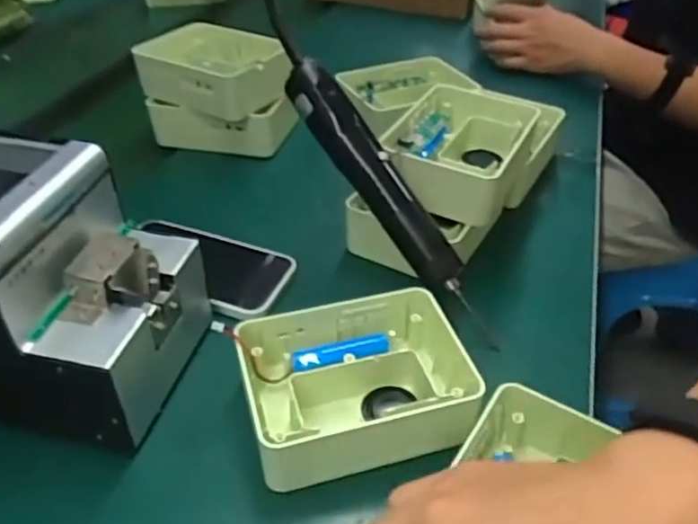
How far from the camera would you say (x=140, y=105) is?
72.6cm

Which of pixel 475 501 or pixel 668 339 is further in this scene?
pixel 668 339

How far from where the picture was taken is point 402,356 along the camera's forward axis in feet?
1.413

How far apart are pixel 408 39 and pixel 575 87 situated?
28.3 cm

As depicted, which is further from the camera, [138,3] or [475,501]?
[138,3]

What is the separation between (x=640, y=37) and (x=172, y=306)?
26.90 inches

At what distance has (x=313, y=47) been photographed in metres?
1.020

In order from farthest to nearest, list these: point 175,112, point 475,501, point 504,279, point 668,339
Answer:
point 668,339 > point 175,112 > point 504,279 > point 475,501

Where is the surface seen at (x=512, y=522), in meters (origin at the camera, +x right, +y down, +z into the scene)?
(0.059, 0.094, 0.233)

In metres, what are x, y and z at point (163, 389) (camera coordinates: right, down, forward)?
(-0.126, 0.087, 0.445)

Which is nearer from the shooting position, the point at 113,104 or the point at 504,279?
the point at 504,279

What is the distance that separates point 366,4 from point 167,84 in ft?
1.690

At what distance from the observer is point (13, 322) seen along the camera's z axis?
1.189 ft

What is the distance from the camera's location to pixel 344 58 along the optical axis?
3.365 ft

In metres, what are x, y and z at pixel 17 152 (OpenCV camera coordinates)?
(-0.222, -0.074, 0.439)

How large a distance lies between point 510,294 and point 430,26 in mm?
586

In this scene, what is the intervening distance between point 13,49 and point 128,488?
34.98 inches

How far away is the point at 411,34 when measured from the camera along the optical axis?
3.330 feet

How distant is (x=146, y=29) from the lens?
1280 millimetres

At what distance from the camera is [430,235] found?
479 mm

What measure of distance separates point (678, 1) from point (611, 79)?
0.116 metres

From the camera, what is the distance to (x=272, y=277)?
54.0 centimetres

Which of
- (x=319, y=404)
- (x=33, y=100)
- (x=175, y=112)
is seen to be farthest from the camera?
(x=33, y=100)
